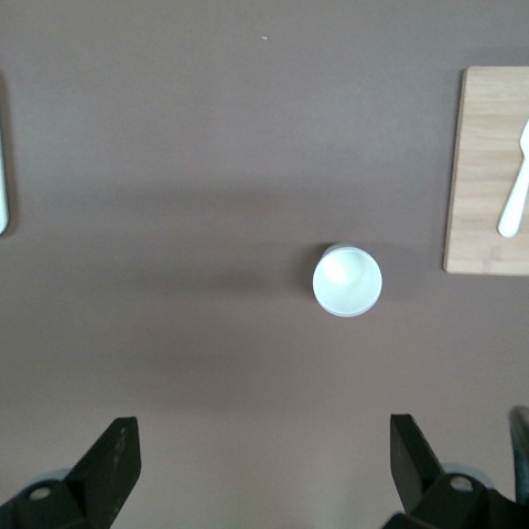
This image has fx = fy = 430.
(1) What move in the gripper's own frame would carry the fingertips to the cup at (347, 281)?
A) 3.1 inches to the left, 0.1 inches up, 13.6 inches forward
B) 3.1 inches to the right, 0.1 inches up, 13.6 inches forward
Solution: B)
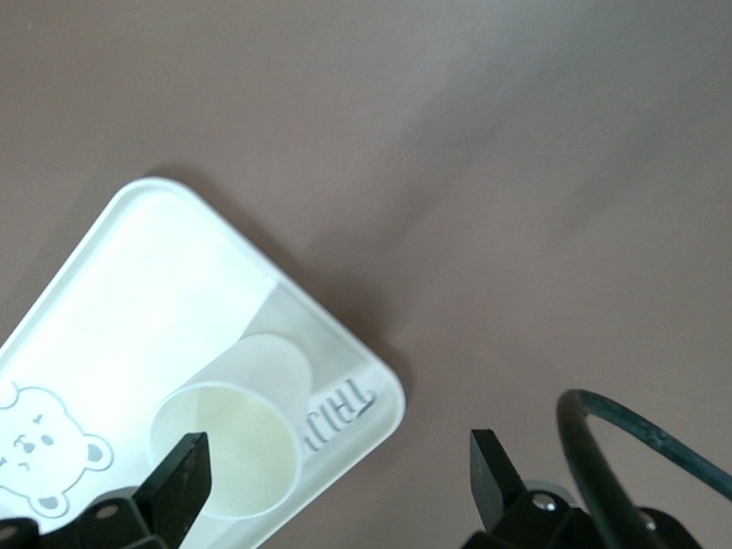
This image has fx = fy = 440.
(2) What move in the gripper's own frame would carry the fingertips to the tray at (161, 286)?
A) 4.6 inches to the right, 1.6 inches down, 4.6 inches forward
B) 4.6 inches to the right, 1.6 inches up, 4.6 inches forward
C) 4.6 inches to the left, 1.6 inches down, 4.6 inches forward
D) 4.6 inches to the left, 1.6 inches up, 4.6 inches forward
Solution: D)
